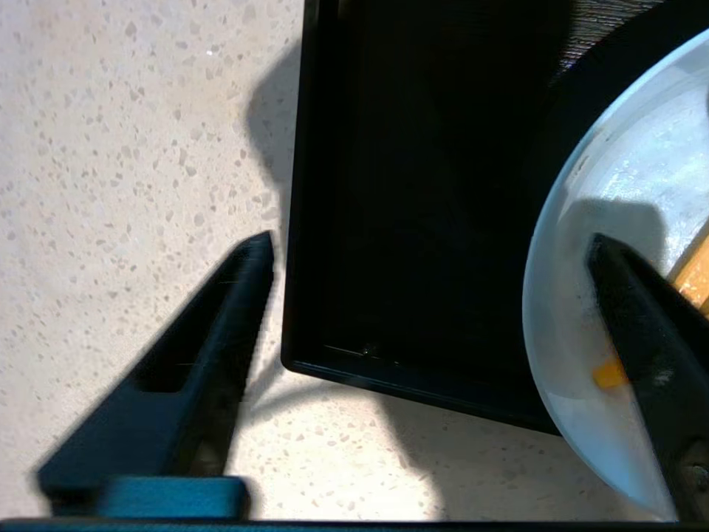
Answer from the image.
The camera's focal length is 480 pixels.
The surface at (101,177) from the surface at (303,481), distance? Answer: approximately 15.5 centimetres
The surface at (618,151) from the surface at (358,420), distance? Answer: approximately 14.0 centimetres
The surface at (548,438) from the surface at (0,475), distance? Answer: approximately 28.6 centimetres
Figure out whether the surface at (0,475) or the surface at (303,481) is nearer the camera. Answer: the surface at (303,481)
Which sits further from the lens, the surface at (548,438) or the surface at (346,479)? Answer: the surface at (346,479)
